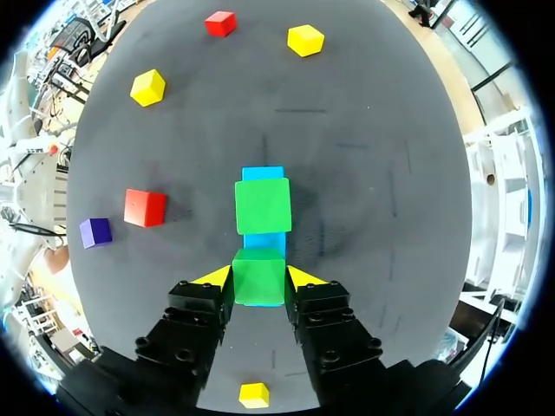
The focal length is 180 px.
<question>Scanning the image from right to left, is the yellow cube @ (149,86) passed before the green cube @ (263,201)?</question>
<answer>no</answer>
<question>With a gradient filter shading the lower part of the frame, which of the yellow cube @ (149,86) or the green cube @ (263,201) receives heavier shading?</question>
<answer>the green cube</answer>
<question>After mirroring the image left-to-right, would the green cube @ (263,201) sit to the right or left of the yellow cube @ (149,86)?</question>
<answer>left</answer>
